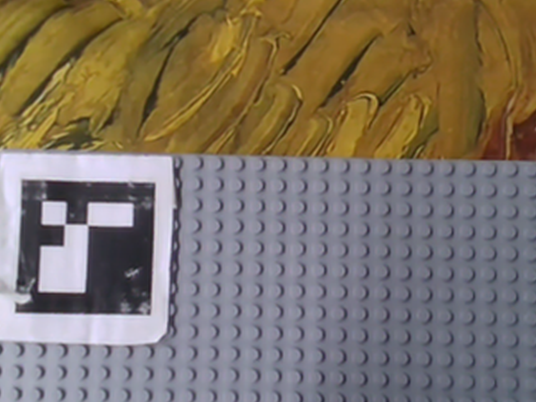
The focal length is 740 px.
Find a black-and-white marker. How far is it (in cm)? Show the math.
Location: (83, 204)
Endpoints: (76, 343), (86, 153)
Size in pixels = sqrt((86 - 76)^2 + (343 - 153)^2) = 190 px
Real size ≈ 7.1 cm
Depth = focal length * real size / size in pixels = 740 * 7.1 / 190 = 27.7 cm
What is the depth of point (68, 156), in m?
0.28
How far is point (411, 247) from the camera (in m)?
0.28
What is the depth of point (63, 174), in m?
0.28
